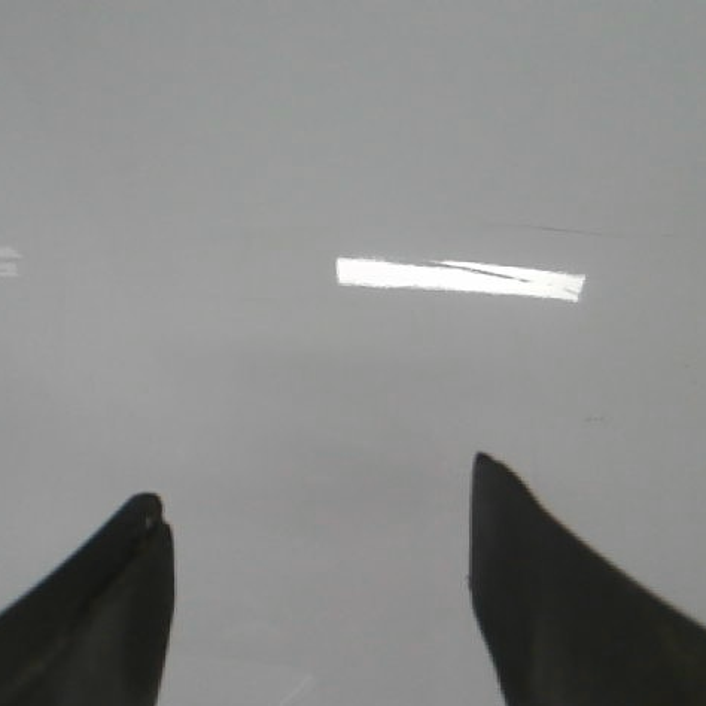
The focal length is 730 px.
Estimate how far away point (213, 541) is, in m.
0.413
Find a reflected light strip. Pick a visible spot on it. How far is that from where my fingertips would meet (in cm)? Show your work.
Where the fingertips would meet: pixel (329, 541), depth: about 11.7 cm
Reflected light strip: pixel (462, 276), depth: about 39.1 cm
Ahead = object depth - fingertip depth = 39.1 - 11.7 = 27.4 cm
Right of the fingertips: about 7.8 cm
Down from the fingertips: about -6.6 cm
Distance = sqrt(ahead^2 + right^2 + down^2) = sqrt(27.4^2 + 7.8^2 + (-6.6)^2) = 29.2 cm
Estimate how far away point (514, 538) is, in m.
0.095
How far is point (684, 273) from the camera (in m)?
0.378
